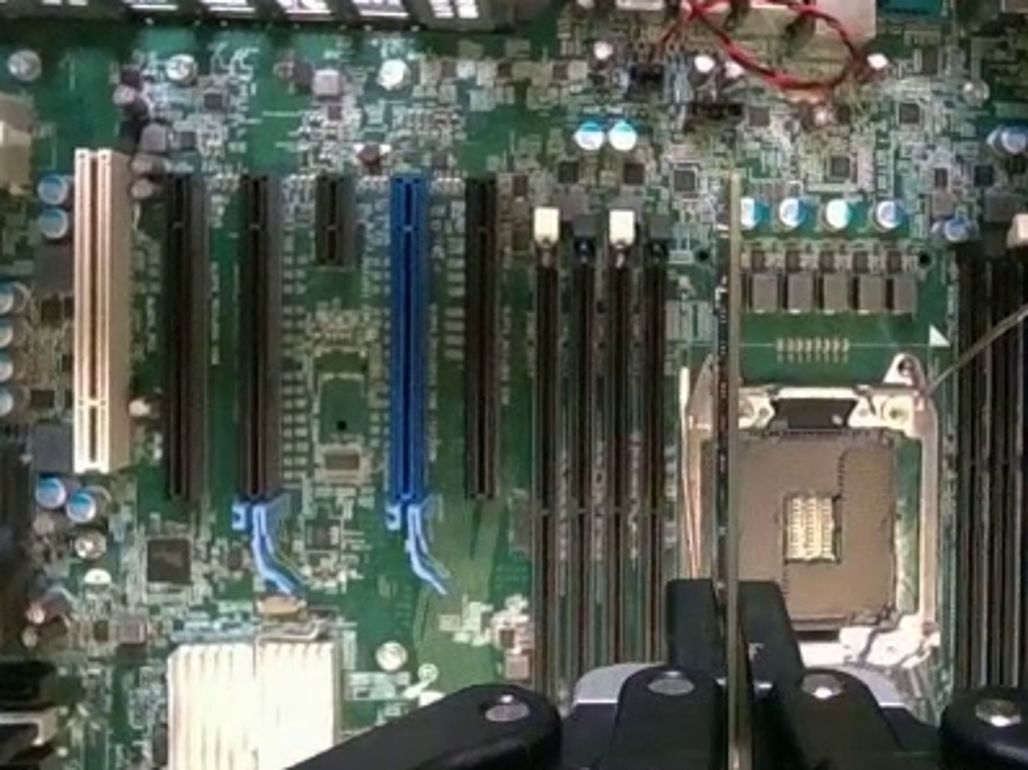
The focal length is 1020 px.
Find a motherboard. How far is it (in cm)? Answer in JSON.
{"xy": [362, 337], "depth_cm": 28.9}
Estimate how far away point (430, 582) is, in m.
0.291
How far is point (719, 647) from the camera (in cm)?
13.0
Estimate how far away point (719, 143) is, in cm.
29.8
